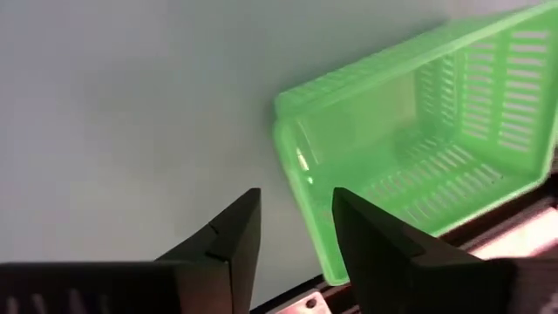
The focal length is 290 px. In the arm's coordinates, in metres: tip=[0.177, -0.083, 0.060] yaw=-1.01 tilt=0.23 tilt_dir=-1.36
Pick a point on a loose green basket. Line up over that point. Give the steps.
Loose green basket: at (418, 131)
Where the gripper would land: (289, 171)
Gap right in the image ≈ 0.103 m
Gap up in the image ≈ -0.003 m
Image right, in the arm's axes = (cos(yaw), sin(yaw)) = (cos(-1.01), sin(-1.01)) = (0.532, -0.847)
Image up, in the arm's axes = (-sin(yaw), cos(yaw)) = (0.847, 0.532)
Move = gap right · image right + gap up · image up = 0.103 · (0.532, -0.847) + (-0.003) · (0.847, 0.532) = (0.052, -0.089) m
Target = tip + move = (0.177, -0.083) + (0.052, -0.089) = (0.229, -0.172) m
Length of the move = √(0.052² + (-0.089)²) = 0.103 m
Lined up to begin with (within 0.02 m)? 0.103 ≥ 0.02, so no
